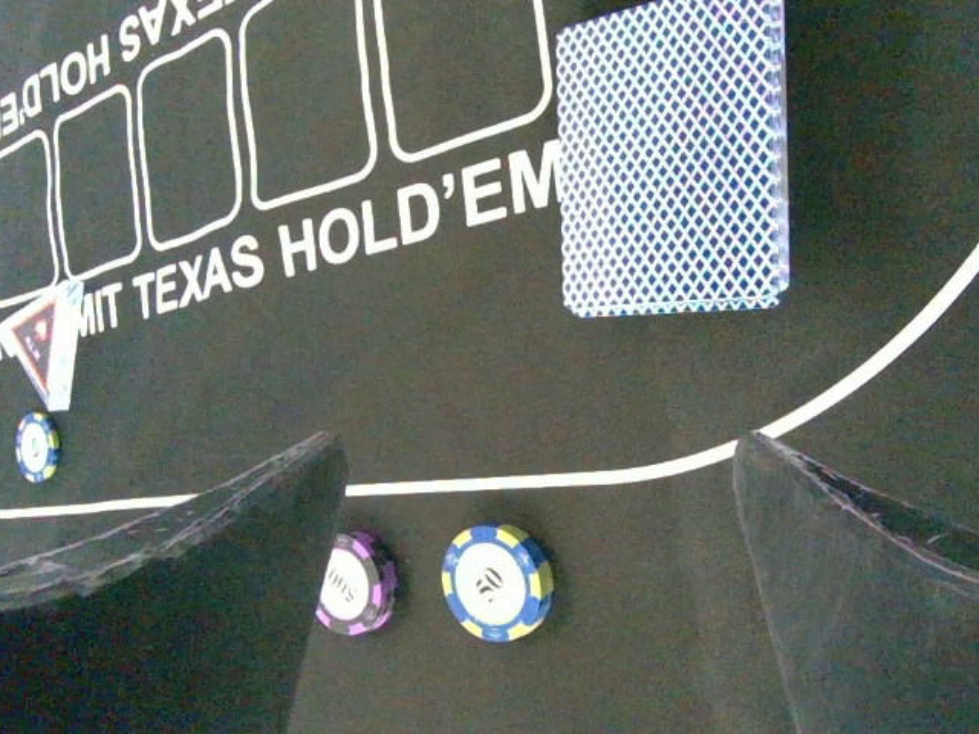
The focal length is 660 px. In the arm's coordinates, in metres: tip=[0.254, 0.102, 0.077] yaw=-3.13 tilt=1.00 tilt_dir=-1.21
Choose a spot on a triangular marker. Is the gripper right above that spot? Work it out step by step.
Triangular marker: pixel (40, 329)
Going straight down, the gripper lands at: (644, 428)
Error right in the picture ≈ -0.341 m
Error up in the picture ≈ 0.049 m
Picture right, in the arm's axes = (cos(yaw), sin(yaw)) = (cos(-3.13), sin(-3.13)) = (-1.000, -0.012)
Picture up, in the arm's axes = (-sin(yaw), cos(yaw)) = (0.012, -1.000)
Move = error right × picture right + error up × picture up = -0.341 × (-1.000, -0.012) + 0.049 × (0.012, -1.000) = (0.342, -0.045) m
Target = tip + move = (0.254, 0.102) + (0.342, -0.045) = (0.596, 0.057) m
Length of the move = √(0.342² + (-0.045)²) = 0.345 m
Lined up (within 0.02 m)? 0.345 ≥ 0.02, so no
